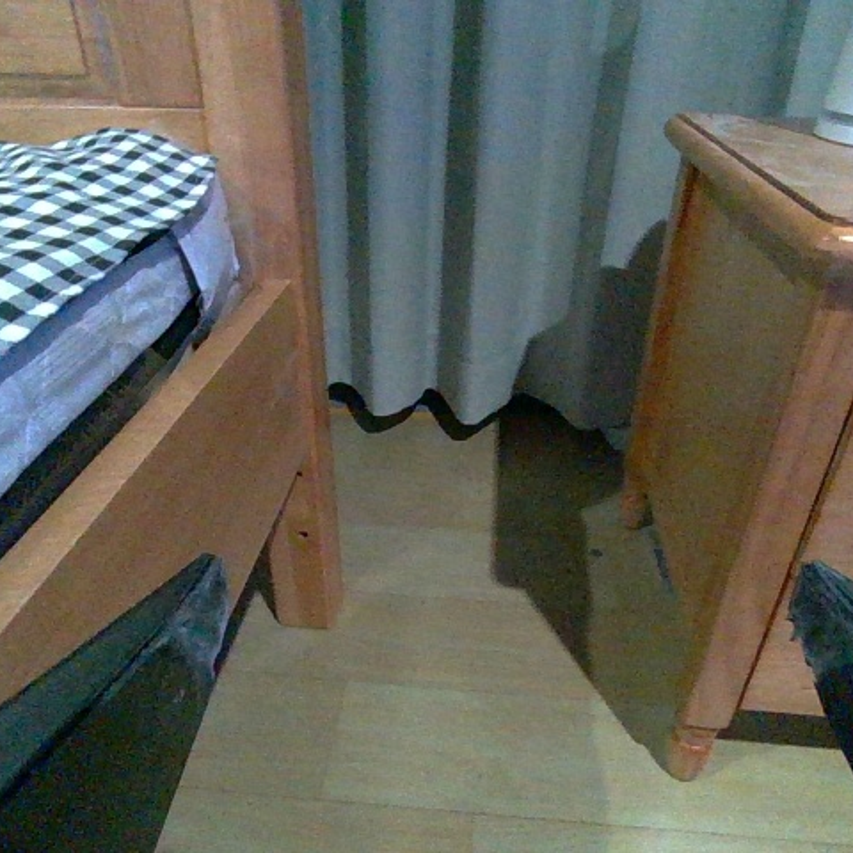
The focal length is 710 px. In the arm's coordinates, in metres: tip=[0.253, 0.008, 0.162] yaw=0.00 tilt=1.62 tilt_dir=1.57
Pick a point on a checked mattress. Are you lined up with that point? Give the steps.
Checked mattress: at (0, 233)
Where the gripper would land, going straight down: below the picture
Gap right in the picture ≈ -0.215 m
Gap up in the picture ≈ 0.253 m
Picture right, in the arm's axes = (cos(yaw), sin(yaw)) = (cos(0.00), sin(0.00)) = (1.000, 0.000)
Picture up, in the arm's axes = (-sin(yaw), cos(yaw)) = (0.000, 1.000)
Move = gap right · picture right + gap up · picture up = -0.215 · (1.000, 0.000) + 0.253 · (0.000, 1.000) = (-0.215, 0.253) m
Target = tip + move = (0.253, 0.008) + (-0.215, 0.253) = (0.038, 0.261) m
Distance to move = √((-0.215)² + 0.253²) = 0.332 m
Lined up (within 0.02 m)? 0.332 ≥ 0.02, so no
